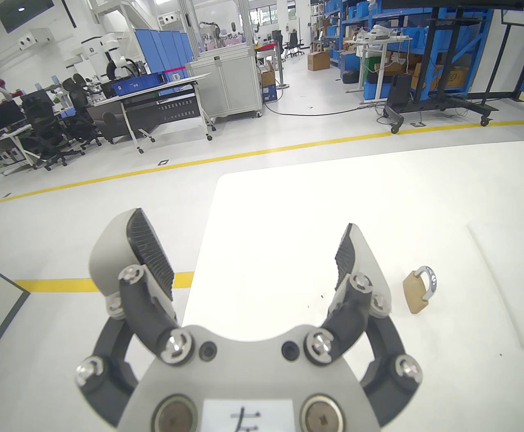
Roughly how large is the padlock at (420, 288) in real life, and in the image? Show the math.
Real span: about 4.1 cm
Opposite edges: (414, 271), (426, 305)
Span in the image = sqrt((426 - 414)^2 + (305 - 271)^2) = 36 px
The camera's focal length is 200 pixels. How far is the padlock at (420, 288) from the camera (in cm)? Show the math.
Distance = focal length * real span / span in the image = 200 * 4.1 / 36 = 22.8 cm
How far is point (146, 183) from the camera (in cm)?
209.4
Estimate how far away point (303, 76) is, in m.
4.74
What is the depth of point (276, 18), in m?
5.30
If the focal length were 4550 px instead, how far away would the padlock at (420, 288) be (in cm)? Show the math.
Distance = focal length * real span / span in the image = 4550 * 4.1 / 36 = 518.2 cm
